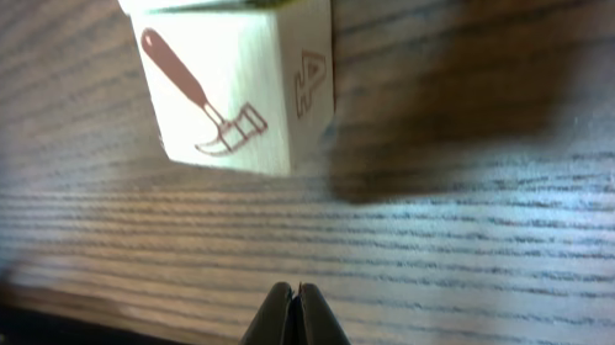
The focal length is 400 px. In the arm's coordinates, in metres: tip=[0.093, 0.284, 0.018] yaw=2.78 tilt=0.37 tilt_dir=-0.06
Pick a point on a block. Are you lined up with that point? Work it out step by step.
Block: at (238, 63)
Where the gripper would land: (329, 227)
Offset right in the image: about -0.010 m
Offset up in the image: about 0.057 m
Image right, in the arm's axes = (cos(yaw), sin(yaw)) = (cos(2.78), sin(2.78)) = (-0.935, 0.354)
Image up, in the arm's axes = (-sin(yaw), cos(yaw)) = (-0.354, -0.935)
Move = offset right * image right + offset up * image up = -0.010 * (-0.935, 0.354) + 0.057 * (-0.354, -0.935) = (-0.011, -0.057) m
Goal = tip + move = (0.093, 0.284) + (-0.011, -0.057) = (0.082, 0.227) m
Length of the move = sqrt((-0.011)^2 + (-0.057)^2) = 0.058 m
Lined up (within 0.02 m)? 0.058 >= 0.02, so no
